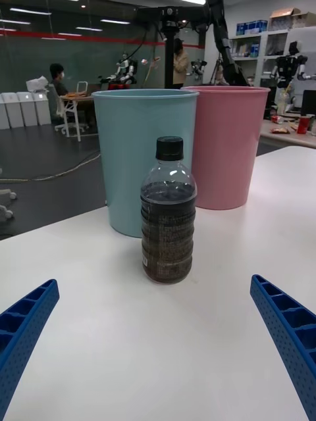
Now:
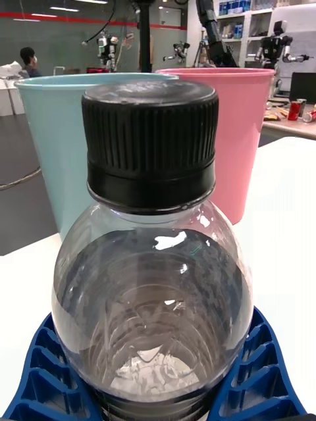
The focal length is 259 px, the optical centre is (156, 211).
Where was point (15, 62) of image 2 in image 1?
[42, 76]
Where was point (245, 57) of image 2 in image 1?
[261, 75]
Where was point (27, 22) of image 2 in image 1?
[55, 40]
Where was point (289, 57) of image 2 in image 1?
[304, 75]
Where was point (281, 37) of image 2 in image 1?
[296, 57]
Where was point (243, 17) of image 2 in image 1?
[259, 37]
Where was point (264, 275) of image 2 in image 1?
[259, 239]
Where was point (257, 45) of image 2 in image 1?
[273, 64]
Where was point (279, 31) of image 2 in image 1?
[294, 51]
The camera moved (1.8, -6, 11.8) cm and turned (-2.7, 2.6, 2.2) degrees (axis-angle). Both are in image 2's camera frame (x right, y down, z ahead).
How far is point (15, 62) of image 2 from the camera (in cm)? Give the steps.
In image 1: (42, 76)
Lens distortion: small
Without the rotation = (42, 76) rotated by (2.7, -2.6, -2.2) degrees = (19, 62)
Shift in x = 19 - 15 = 4 px, too small to triangulate
Depth by eye ~ 523.2 cm
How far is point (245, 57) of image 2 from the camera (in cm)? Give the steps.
In image 1: (261, 75)
Lens distortion: small
Without the rotation = (261, 75) rotated by (2.7, -2.6, -2.2) degrees = (245, 58)
Shift in y = 58 - 57 = 1 px, too small to triangulate
Depth by eye ~ 632.7 cm
